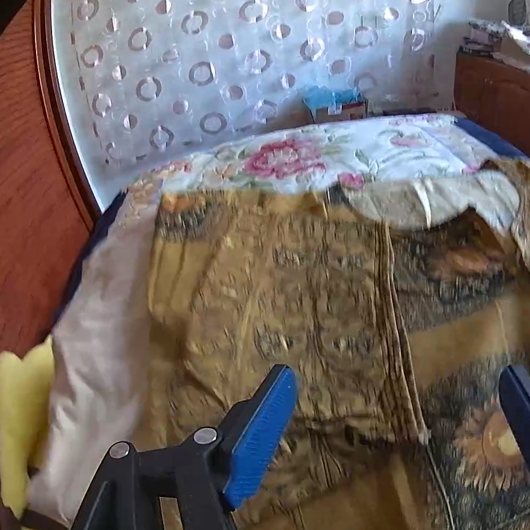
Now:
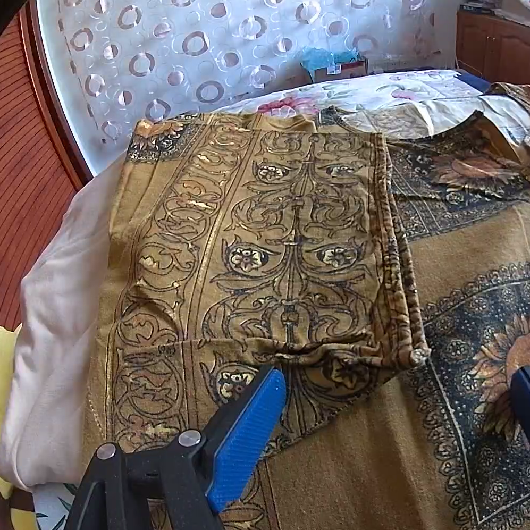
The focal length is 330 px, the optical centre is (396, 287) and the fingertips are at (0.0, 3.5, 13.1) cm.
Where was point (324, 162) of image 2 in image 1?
[335, 253]
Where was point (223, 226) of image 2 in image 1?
[253, 313]
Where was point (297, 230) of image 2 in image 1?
[315, 320]
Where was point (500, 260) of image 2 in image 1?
[480, 351]
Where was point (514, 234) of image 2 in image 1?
[494, 327]
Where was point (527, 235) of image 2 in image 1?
[504, 328]
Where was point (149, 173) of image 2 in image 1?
[179, 253]
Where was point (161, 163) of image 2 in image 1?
[189, 244]
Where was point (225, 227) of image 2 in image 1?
[254, 315]
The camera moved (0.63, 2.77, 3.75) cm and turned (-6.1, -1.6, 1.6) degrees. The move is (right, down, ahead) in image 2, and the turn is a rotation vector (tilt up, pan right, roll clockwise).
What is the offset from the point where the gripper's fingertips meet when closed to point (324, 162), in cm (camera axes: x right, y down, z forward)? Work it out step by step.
In image 1: (335, 253)
Lens distortion: too large to triangulate
Estimated depth ≈ 18.5 cm
Right of the camera ≈ -4.4 cm
Down from the camera ≈ -7.5 cm
From the fingertips = (right, down, depth) - fingertips = (-4.4, -7.5, 18.5) - (0.0, 3.5, 13.1) = (-4.4, -11.0, 5.4) cm
Would closing now pinch that exact spot? no
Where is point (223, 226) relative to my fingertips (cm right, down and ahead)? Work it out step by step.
In image 1: (253, 313)
Lens distortion: too large to triangulate
Estimated depth ≈ 13.8 cm
Right of the camera ≈ -8.2 cm
Down from the camera ≈ -2.9 cm
From the fingertips = (right, down, depth) - fingertips = (-8.2, -2.9, 13.8) - (0.0, 3.5, 13.1) = (-8.2, -6.4, 0.7) cm
Would closing now pinch that exact spot? no
